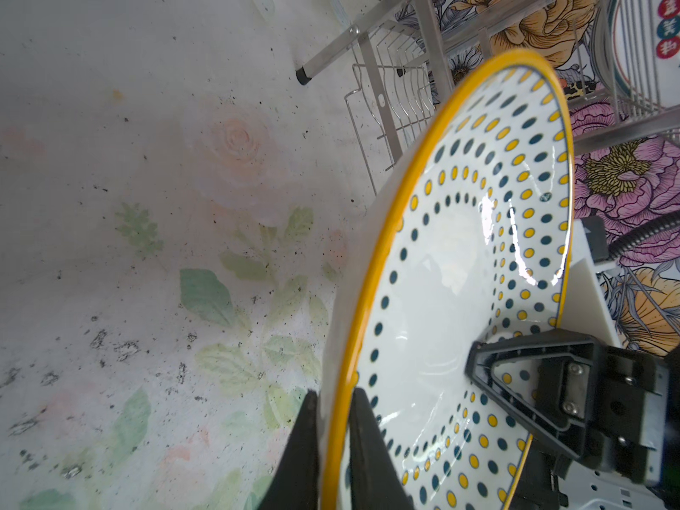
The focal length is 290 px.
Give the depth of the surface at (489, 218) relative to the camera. Roughly 0.165m.
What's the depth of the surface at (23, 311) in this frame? Roughly 0.141m.
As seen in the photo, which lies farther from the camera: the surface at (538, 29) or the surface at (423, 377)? The surface at (538, 29).
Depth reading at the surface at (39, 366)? Roughly 0.144m.
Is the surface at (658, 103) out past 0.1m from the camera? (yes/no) Yes.
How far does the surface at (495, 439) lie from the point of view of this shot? Roughly 0.183m.
